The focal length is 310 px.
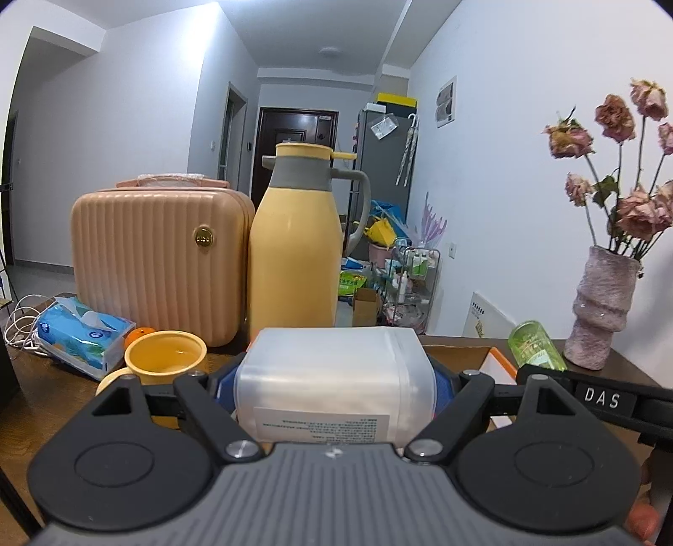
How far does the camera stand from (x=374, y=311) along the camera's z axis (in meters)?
2.15

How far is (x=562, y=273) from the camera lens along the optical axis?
0.85 metres

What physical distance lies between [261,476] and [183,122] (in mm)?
2845

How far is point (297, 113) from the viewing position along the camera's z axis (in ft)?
13.72

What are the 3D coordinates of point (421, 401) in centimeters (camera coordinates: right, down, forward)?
(3.0, 4.3, 10.3)

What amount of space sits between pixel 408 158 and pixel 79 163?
3.29 metres

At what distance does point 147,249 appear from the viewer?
38.6 cm

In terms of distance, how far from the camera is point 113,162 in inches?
87.62

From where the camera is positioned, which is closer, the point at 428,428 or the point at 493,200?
the point at 428,428

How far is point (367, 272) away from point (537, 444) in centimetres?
275.4

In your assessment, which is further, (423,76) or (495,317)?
(423,76)

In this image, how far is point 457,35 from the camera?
5.361 feet

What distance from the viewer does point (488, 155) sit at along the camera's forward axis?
54.44 inches

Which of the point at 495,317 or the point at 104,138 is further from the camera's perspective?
the point at 104,138

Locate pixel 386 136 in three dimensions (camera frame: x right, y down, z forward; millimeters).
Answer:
(485, -1363, 2735)

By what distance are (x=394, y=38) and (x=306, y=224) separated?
119.94 inches

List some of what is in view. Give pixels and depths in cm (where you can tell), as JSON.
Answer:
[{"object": "translucent white plastic canister", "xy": [335, 374]}, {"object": "cardboard box", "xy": [496, 357], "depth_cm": 38.2}, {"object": "yellow mug", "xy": [166, 357], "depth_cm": 33.5}]

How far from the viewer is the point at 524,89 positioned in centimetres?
100.0
